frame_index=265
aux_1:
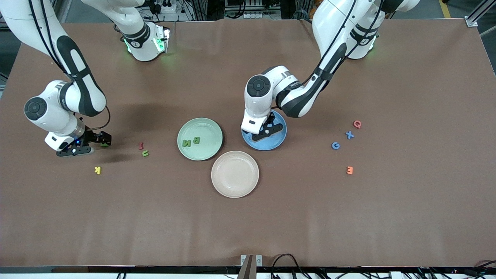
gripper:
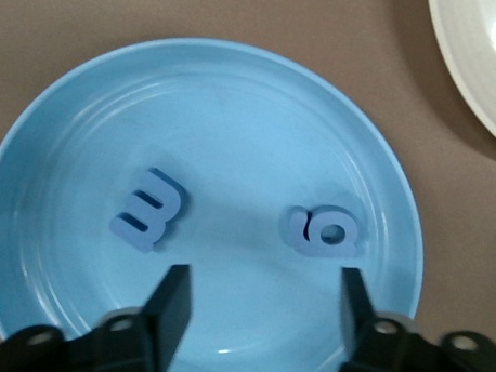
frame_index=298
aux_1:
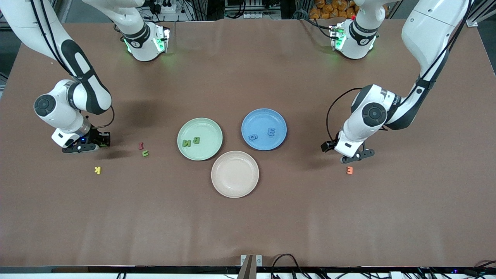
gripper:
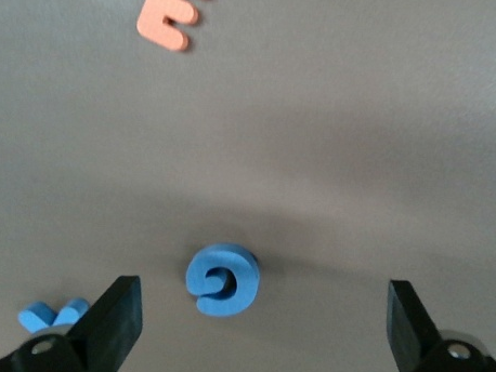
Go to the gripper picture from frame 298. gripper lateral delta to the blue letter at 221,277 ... left by 21 millimeters
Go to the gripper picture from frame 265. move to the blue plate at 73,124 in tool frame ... left by 89 millimeters, up by 67 millimeters, forward by 31 millimeters
